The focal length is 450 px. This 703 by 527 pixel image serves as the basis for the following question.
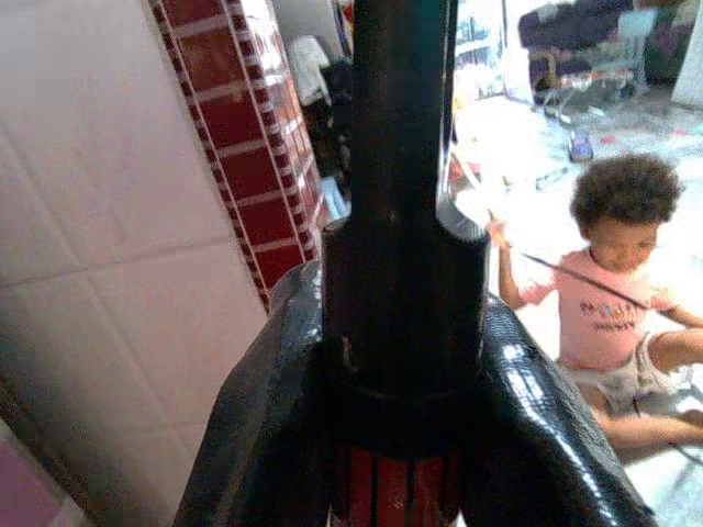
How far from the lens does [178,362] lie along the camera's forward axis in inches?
21.14

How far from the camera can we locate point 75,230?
45.8 cm

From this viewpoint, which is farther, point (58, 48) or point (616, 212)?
point (616, 212)

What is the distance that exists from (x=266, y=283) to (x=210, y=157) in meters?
0.142

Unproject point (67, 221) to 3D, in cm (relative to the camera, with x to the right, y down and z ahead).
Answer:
(-29.3, -4.1, 45.2)

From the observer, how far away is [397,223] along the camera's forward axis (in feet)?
0.182

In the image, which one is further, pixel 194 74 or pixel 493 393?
pixel 194 74

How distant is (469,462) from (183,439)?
63.8 cm

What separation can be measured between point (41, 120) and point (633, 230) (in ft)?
3.089

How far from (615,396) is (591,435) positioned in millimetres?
1159

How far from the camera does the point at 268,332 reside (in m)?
0.067

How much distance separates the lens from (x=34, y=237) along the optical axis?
0.461m

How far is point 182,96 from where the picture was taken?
0.392m

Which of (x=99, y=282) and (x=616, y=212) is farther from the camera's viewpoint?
(x=616, y=212)

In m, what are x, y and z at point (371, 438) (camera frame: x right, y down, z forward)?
(0.002, 0.024, 0.061)

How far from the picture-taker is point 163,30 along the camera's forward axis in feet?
1.204

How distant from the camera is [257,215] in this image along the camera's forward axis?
0.447 metres

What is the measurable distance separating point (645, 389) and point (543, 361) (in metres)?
1.190

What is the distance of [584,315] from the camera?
1.019 meters

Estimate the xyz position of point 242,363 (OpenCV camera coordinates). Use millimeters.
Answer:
(-16, 15, 63)

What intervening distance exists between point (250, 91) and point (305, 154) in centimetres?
13.9

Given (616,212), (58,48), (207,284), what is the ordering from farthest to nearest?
(616,212) → (207,284) → (58,48)

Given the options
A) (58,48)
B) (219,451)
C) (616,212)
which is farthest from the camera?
(616,212)
